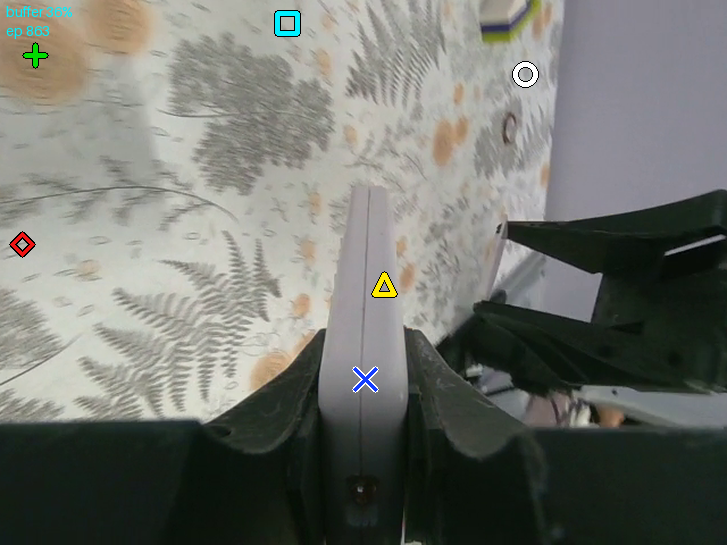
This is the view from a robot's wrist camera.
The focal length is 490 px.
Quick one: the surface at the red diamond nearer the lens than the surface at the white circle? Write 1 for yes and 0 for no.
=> 1
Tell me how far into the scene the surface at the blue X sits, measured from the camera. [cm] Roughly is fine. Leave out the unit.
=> 9
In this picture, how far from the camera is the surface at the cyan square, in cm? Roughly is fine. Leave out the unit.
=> 30
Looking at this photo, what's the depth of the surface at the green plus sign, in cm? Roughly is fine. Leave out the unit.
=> 20
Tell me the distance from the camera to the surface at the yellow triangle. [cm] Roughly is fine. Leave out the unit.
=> 12
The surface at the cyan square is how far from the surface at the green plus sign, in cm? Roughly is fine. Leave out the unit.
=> 15
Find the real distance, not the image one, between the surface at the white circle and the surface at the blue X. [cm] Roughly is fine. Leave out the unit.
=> 65
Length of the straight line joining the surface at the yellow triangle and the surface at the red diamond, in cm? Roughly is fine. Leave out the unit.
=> 18
